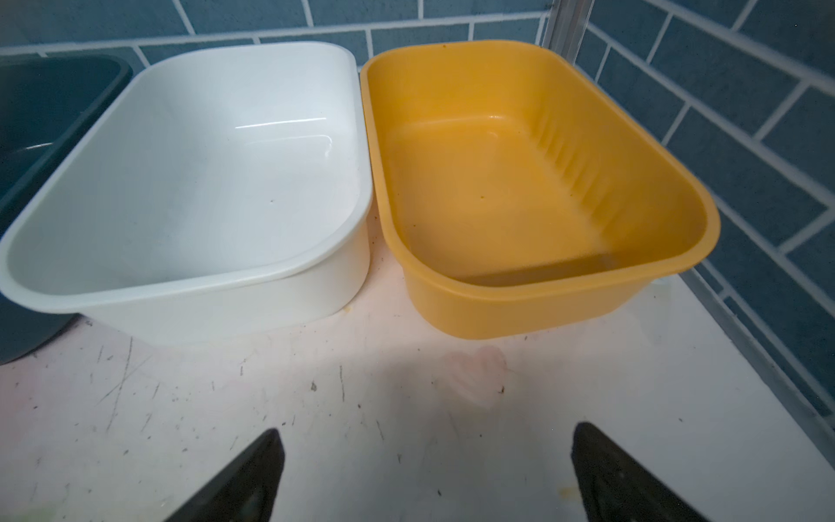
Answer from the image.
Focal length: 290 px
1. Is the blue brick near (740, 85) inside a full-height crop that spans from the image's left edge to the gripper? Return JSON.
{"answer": "no"}
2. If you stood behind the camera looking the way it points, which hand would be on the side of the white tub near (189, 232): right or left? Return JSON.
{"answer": "left"}
